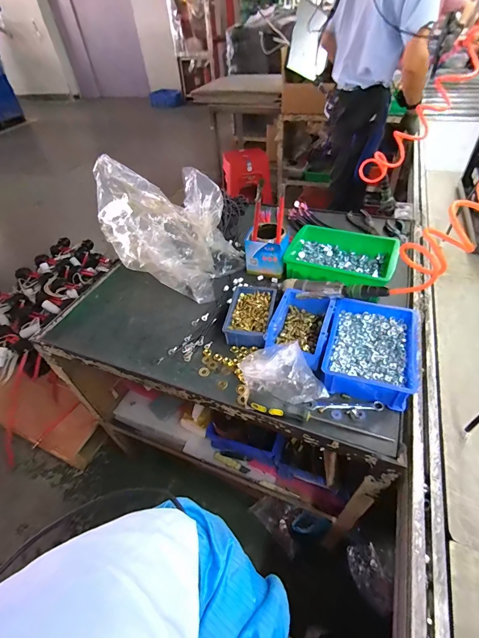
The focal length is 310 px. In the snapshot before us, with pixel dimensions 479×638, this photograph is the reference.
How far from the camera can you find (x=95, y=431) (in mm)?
1242

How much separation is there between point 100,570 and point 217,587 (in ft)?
0.434

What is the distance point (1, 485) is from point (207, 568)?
1.322 metres

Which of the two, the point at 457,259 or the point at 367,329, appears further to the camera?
the point at 457,259

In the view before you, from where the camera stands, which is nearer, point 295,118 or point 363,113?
point 363,113

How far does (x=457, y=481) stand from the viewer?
46.2 centimetres

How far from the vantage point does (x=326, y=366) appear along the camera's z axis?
534 millimetres

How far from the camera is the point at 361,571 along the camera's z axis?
2.993 ft

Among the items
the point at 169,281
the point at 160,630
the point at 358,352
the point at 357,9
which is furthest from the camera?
the point at 357,9

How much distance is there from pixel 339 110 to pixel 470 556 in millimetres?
1471

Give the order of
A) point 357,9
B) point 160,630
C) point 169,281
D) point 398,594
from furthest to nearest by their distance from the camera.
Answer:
point 357,9 → point 169,281 → point 398,594 → point 160,630

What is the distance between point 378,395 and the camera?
0.536 m

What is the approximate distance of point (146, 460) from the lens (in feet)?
3.761

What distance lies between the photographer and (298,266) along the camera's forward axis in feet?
2.473

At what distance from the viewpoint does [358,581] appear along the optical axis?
2.968 ft

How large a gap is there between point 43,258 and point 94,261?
0.325 m

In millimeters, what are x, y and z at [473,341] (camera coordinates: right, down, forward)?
(459, 44, 611)

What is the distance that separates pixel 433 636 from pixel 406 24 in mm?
1498

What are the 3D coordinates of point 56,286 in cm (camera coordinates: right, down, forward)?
(-94.9, -16.8, 162.1)

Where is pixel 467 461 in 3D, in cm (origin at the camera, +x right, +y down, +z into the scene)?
(35.0, 21.8, 47.8)

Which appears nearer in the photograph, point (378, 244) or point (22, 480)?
point (378, 244)

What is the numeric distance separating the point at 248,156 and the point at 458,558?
237.3 cm

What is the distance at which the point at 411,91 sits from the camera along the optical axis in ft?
3.583
